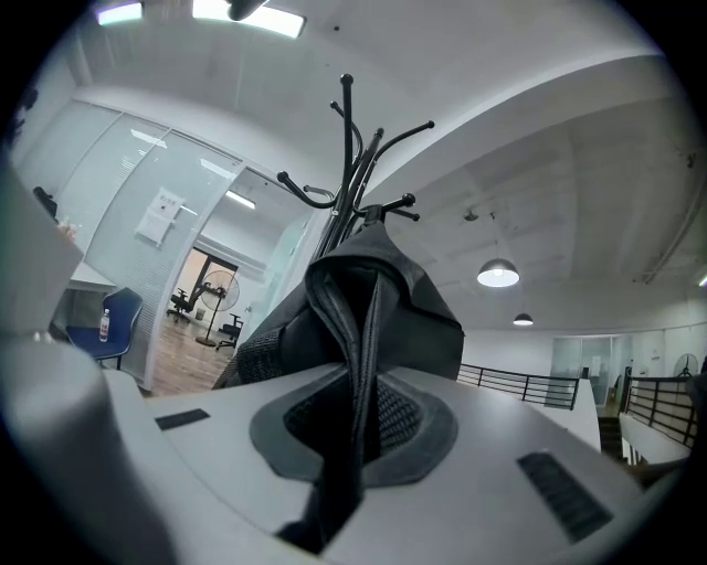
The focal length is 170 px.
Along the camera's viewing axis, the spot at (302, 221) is 1.85 meters out.
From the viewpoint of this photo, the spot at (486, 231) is 2.28 meters away.
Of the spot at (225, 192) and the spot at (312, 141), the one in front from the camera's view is the spot at (225, 192).
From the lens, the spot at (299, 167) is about 1.62 meters away.
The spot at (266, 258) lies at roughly 3.70 meters from the camera.
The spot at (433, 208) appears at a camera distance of 2.33 meters.
